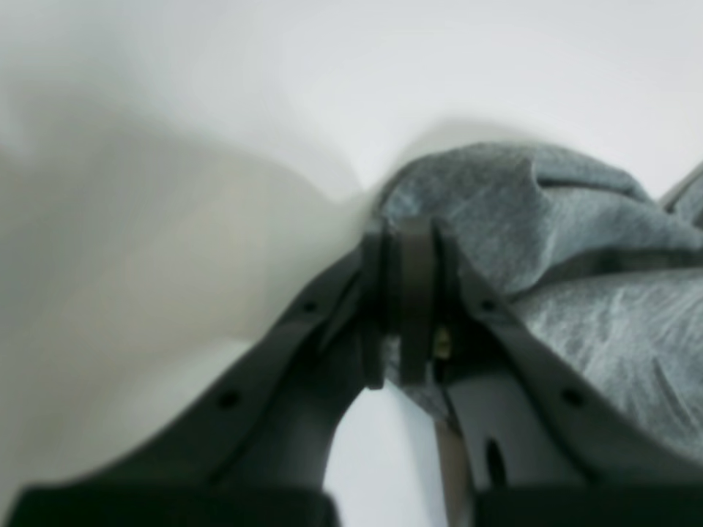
Euclidean the spot at x=682, y=337–the spot at x=50, y=63 (cm): 28
depth offset the spot at x=575, y=68 relative to the T-shirt near x=625, y=315 (cm): 4
the spot at x=18, y=137 depth (cm): 10
the spot at x=18, y=137 to the T-shirt near x=625, y=315 straight line (cm): 21
spatial distance the spot at x=121, y=111 to the spot at x=296, y=383 (cm): 8
